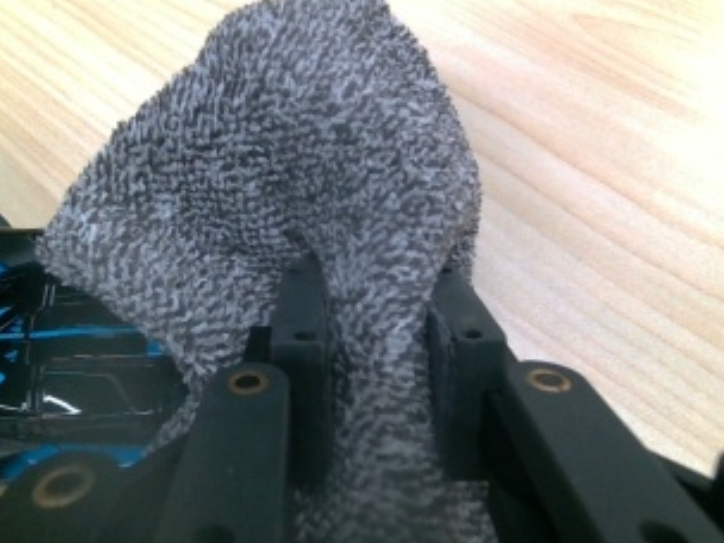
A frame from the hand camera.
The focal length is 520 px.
Operator: Let me know how far beyond the point at x=110, y=210 the point at x=422, y=34 sits along the viewing direction. Use inches. No need to be exact. Just the number.
Robot: 3
Operator: The point at x=134, y=315 to the point at x=134, y=441, how far in inches? No need to be exact. Just the number.
Robot: 1
Operator: How far into the scene is the point at x=608, y=489, counting from the camera in inches? No need to be exact. Just the number.
Robot: 2
Operator: Of the point at x=706, y=125 and the point at x=134, y=315, which one is farther from the camera?
Robot: point at x=706, y=125
